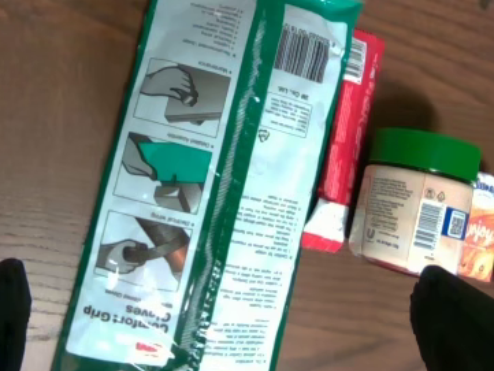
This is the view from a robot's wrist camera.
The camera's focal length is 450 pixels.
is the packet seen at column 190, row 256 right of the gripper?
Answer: No
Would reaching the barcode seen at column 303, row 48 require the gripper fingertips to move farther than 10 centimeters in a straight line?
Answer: Yes
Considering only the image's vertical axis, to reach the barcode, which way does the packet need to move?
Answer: Up
